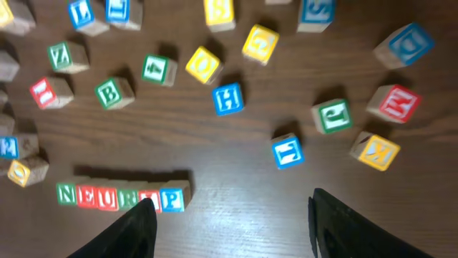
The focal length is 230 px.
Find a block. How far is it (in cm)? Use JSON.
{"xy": [409, 43], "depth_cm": 22.6}
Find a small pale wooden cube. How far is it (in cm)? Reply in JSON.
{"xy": [27, 171], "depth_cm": 32.0}
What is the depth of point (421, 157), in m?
0.27
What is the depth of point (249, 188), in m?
0.30
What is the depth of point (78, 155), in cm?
33.8
